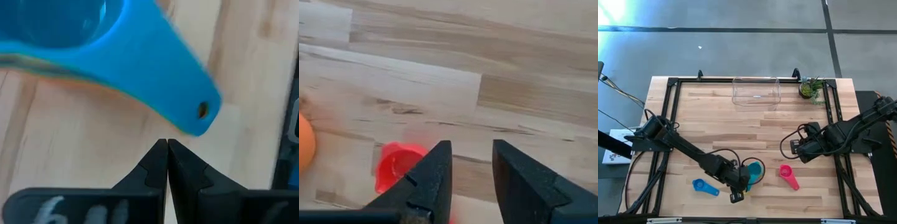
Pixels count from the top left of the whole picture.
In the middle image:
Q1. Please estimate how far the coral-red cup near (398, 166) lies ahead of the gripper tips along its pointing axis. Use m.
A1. 0.159 m

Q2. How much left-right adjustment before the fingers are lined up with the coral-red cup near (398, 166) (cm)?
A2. 6.4 cm to the left

